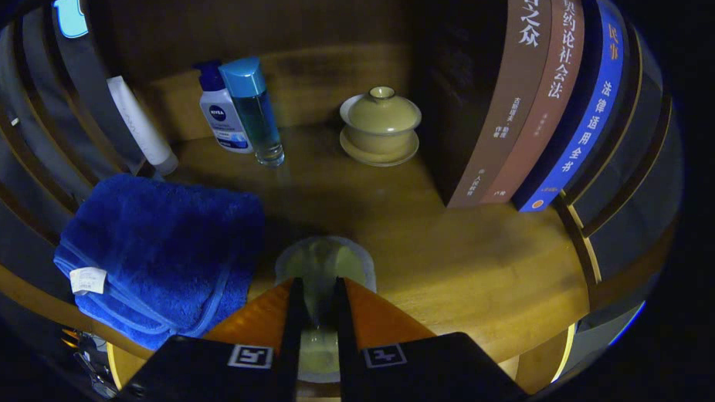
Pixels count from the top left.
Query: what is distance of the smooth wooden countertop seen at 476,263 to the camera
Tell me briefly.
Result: Depth: 203 mm.
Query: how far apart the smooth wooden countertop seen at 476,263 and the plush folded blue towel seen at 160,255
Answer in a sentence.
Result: It's about 254 mm.
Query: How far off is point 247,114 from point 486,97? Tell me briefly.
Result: Just about 203 mm.
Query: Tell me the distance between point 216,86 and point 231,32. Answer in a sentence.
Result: It's about 79 mm.
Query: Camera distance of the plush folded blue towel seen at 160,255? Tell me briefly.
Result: About 135 mm from the camera.
